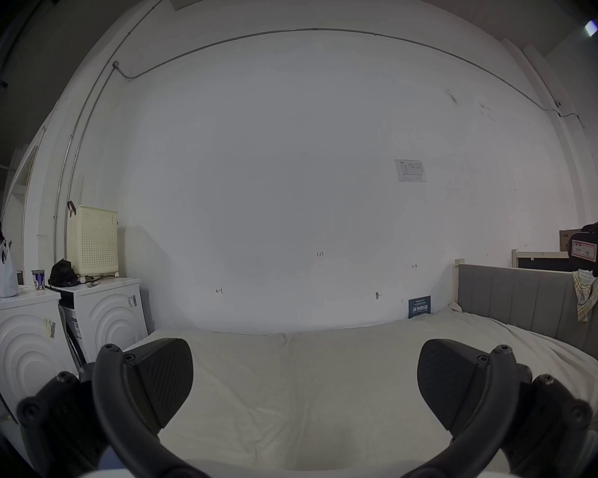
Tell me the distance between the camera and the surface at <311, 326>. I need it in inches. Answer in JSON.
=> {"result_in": 45.0}
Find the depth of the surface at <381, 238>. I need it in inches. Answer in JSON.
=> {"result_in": 45.8}
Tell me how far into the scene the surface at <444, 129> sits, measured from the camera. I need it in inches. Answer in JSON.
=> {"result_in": 46.9}
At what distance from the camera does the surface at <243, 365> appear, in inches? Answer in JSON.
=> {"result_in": 28.2}
